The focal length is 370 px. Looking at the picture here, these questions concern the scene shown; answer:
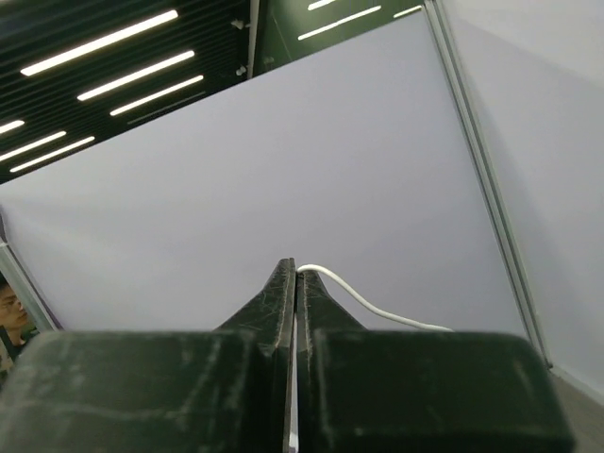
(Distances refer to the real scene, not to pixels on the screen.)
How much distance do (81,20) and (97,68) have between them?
50.1cm

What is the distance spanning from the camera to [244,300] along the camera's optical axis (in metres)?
0.84

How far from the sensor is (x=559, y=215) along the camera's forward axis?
73.0 cm

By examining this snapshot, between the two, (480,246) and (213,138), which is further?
(480,246)

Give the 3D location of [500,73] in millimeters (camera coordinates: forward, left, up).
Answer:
(724, -390, 303)

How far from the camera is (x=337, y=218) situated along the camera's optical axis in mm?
844

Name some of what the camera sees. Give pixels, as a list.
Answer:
- white cable [359,297]

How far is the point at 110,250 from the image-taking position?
0.78 metres

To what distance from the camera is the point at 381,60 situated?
0.81m

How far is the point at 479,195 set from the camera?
2.911 ft

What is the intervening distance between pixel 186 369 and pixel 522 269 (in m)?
1.04

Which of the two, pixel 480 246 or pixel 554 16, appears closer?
pixel 554 16

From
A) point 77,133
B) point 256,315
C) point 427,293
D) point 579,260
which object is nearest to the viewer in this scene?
point 256,315

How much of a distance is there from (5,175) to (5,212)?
13.114 ft

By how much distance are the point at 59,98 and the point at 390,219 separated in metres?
3.69

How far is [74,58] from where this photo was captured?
301.4 centimetres

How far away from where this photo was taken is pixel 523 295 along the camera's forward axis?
92.5 cm

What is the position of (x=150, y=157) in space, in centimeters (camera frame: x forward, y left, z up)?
(76.6, 31.8, 14.4)
